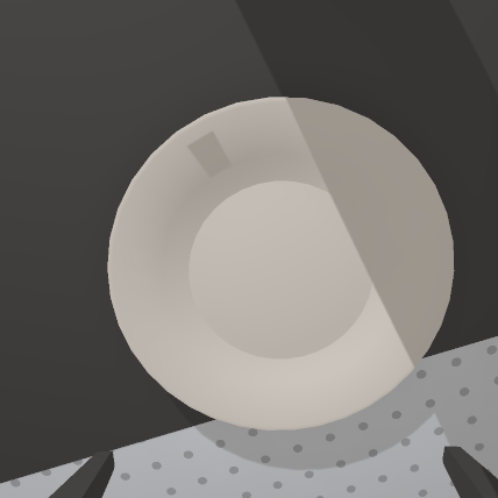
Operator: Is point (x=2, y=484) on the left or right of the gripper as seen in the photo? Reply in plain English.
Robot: Left, I think.
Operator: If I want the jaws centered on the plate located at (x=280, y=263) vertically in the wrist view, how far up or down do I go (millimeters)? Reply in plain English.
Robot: 3 mm up.
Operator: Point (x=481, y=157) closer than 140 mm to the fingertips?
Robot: No
